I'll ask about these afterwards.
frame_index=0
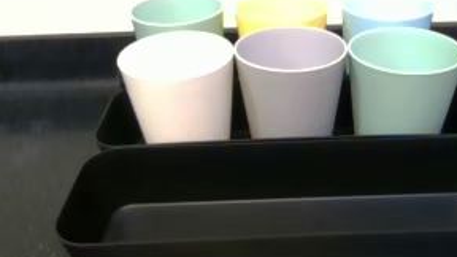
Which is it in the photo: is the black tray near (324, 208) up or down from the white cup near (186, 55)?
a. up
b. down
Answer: b
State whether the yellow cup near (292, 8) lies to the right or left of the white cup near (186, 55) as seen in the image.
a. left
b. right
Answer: b
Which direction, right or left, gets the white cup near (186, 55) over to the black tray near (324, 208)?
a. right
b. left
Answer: a
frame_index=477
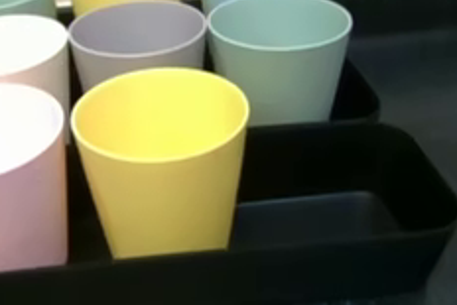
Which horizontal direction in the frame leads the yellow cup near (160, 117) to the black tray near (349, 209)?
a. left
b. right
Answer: b
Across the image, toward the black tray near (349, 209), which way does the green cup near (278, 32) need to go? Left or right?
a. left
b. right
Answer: b
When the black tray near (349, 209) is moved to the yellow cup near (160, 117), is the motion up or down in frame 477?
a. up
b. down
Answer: a
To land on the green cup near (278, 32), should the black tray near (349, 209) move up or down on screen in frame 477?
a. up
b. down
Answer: a
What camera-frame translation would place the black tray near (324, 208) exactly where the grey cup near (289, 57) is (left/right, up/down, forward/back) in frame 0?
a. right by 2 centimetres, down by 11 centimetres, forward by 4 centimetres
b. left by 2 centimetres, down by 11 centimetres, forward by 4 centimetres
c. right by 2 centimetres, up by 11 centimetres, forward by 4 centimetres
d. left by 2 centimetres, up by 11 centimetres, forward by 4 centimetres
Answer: d
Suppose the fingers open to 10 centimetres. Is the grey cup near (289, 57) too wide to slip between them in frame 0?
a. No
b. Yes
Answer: a
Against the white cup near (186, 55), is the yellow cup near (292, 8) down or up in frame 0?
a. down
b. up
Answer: b
